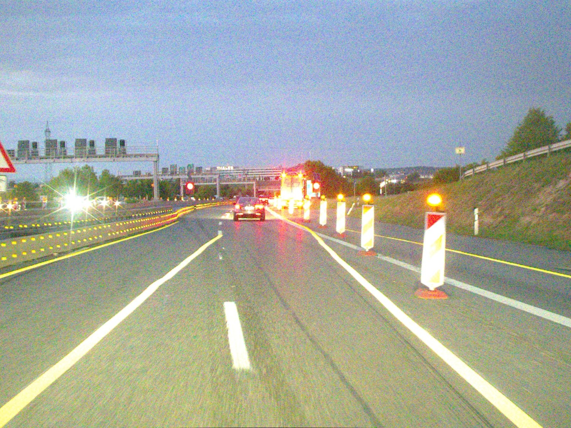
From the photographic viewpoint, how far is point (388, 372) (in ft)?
34.0

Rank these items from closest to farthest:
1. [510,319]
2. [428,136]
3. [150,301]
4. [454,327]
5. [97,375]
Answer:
[97,375] → [454,327] → [510,319] → [150,301] → [428,136]

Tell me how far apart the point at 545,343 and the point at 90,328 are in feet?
16.0

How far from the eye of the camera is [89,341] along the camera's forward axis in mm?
12165

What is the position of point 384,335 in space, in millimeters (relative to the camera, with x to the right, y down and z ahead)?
(1054, 1285, 13103)

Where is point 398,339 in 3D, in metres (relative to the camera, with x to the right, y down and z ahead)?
(1.17, 1.29, 12.66)

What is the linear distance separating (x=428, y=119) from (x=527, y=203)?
3471 cm

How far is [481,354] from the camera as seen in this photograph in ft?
38.2

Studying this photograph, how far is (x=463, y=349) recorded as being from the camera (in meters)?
11.9

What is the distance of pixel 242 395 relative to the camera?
9104mm

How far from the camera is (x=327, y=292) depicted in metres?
18.7

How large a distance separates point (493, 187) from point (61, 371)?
176 ft

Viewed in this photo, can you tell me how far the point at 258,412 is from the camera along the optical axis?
8.42 m

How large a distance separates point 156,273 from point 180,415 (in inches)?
581

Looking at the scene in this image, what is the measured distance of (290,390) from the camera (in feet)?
30.9

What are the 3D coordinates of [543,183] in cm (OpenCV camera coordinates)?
(1112, -133, 5292)

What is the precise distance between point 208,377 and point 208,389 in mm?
376

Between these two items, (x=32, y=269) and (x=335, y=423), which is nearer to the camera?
(x=335, y=423)

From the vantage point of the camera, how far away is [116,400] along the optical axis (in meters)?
8.83

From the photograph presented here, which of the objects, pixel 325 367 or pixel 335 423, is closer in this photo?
pixel 335 423

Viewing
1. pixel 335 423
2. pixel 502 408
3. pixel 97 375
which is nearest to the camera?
pixel 335 423

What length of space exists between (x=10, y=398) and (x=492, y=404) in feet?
11.5
